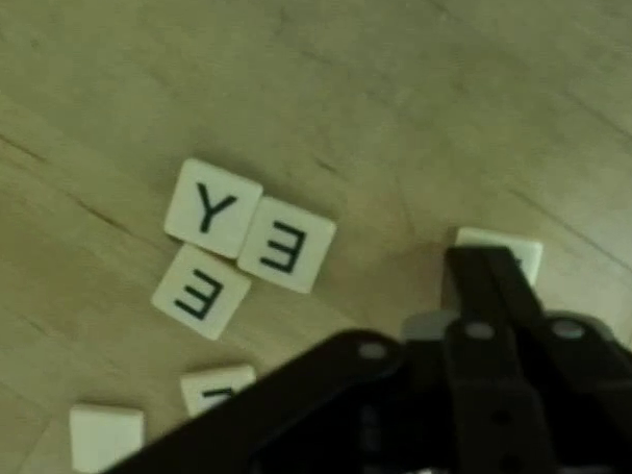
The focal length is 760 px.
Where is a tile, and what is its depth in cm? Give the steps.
Position in the image: (203, 289)
Edge pixels: (166, 271), (235, 311)
Size in the image = √((235 − 166)² + (311 − 271)²) = 80 px
Real size ≈ 1.9 cm
Depth = focal length × real size ÷ size in the image = 760 × 1.9 ÷ 80 = 18.1 cm
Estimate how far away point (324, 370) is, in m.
0.11
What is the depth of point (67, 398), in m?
0.20
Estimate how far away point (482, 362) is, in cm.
11.8
